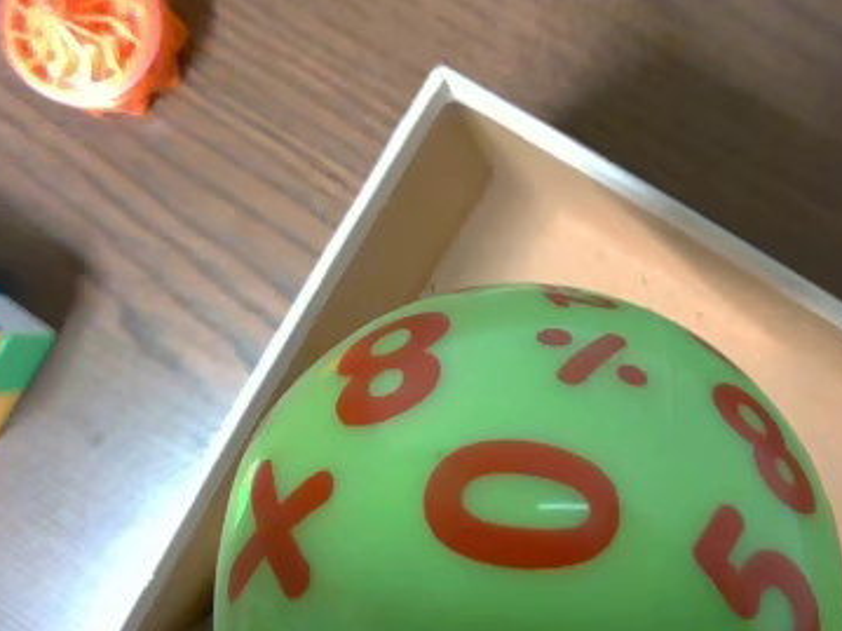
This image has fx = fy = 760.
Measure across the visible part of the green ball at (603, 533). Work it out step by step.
Real span ≈ 5.8 cm
Edge pixels: (223, 533), (836, 533)
Span in the image = 836 - 223 = 613 px
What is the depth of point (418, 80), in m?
0.260
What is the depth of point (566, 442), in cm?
6.5
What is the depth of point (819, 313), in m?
0.162
